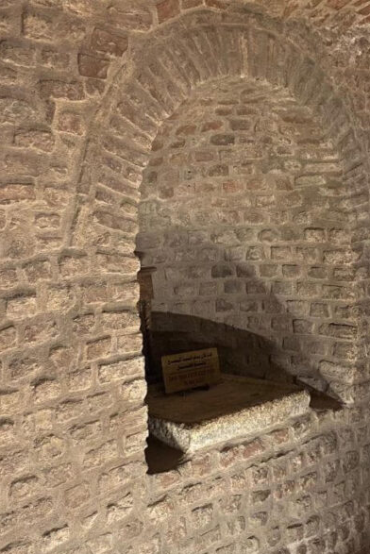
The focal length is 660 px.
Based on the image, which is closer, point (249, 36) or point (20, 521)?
point (20, 521)

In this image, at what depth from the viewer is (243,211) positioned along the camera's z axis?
14.9 ft

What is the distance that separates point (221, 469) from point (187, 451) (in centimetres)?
26

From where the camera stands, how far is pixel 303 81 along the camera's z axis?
3.81m

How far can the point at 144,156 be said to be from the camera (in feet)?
9.81

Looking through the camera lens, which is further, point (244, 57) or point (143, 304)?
point (143, 304)

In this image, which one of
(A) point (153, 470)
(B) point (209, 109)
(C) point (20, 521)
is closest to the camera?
(C) point (20, 521)

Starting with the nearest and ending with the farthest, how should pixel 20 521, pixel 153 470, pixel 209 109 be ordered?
1. pixel 20 521
2. pixel 153 470
3. pixel 209 109

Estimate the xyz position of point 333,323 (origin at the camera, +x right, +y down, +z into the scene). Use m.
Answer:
(0.99, 0.31, 4.38)

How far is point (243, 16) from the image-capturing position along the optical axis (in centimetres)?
347

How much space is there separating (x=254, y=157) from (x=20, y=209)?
2102 mm

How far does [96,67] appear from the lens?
9.19ft

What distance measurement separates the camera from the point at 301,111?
3902mm

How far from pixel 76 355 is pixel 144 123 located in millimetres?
1080

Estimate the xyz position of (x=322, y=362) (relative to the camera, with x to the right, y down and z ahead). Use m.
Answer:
(0.93, 0.58, 4.44)

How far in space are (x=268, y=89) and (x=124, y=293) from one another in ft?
5.09

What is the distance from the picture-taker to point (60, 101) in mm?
2695

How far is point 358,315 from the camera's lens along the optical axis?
4.30 m

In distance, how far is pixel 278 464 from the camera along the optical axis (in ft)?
12.5

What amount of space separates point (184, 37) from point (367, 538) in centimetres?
340

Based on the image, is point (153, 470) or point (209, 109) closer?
point (153, 470)

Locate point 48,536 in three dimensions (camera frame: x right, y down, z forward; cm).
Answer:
(-56, 106, 272)

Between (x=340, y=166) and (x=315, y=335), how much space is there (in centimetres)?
115
